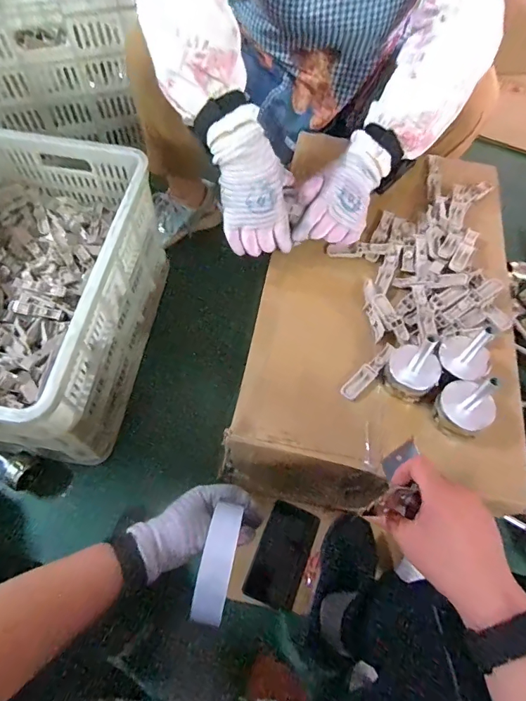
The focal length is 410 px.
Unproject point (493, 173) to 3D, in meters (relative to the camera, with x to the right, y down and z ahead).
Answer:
(0.402, -0.309, 0.719)

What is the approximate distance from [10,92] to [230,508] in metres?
1.109

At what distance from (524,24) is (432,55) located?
1.352m

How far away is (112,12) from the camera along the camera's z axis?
35.48 inches

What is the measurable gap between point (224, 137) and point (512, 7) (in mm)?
1599

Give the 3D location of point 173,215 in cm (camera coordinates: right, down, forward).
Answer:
(-22.1, -33.4, 101.5)

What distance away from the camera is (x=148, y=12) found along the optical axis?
50.3 cm

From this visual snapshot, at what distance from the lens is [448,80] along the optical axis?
0.591 m

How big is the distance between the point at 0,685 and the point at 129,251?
0.654 meters

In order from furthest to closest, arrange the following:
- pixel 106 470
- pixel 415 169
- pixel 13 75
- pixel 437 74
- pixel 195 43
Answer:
pixel 13 75
pixel 106 470
pixel 415 169
pixel 437 74
pixel 195 43

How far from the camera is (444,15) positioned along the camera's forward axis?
21.85 inches

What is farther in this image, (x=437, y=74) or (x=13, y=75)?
(x=13, y=75)

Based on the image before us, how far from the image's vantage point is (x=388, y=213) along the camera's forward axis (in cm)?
68.2

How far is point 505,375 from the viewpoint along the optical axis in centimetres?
54.5

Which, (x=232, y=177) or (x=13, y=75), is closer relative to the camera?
(x=232, y=177)

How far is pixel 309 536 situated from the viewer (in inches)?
30.58

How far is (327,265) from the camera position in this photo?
629mm

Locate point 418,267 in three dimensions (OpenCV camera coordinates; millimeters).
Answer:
(236, -126, 624)

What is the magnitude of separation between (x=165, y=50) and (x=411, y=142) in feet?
1.160

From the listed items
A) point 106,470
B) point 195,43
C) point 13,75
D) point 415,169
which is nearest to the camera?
point 195,43

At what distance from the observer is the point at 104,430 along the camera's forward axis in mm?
767

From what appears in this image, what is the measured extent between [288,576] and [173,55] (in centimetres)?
81.3

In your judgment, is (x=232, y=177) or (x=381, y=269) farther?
(x=381, y=269)
